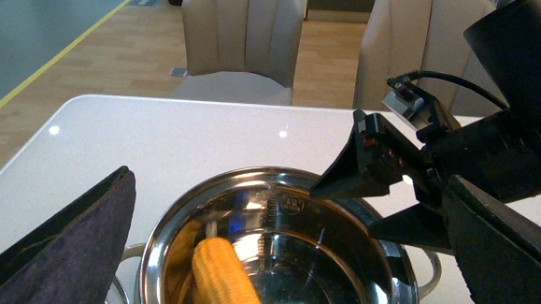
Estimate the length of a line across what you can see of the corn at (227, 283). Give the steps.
Real size ≈ 4.6 cm
Opposite edges: (199, 291), (248, 278)
Size in pixels = √((248 - 199)² + (291 - 278)²) = 51 px
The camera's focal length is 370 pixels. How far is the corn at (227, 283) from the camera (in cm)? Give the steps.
Distance from the camera = focal length × real size / size in pixels = 370 × 4.6 / 51 = 33.4 cm
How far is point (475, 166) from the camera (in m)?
0.232
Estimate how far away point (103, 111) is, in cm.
80.0
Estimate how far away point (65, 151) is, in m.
0.683
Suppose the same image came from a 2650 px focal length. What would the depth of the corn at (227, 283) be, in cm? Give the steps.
Distance from the camera = focal length × real size / size in pixels = 2650 × 4.6 / 51 = 239.0 cm
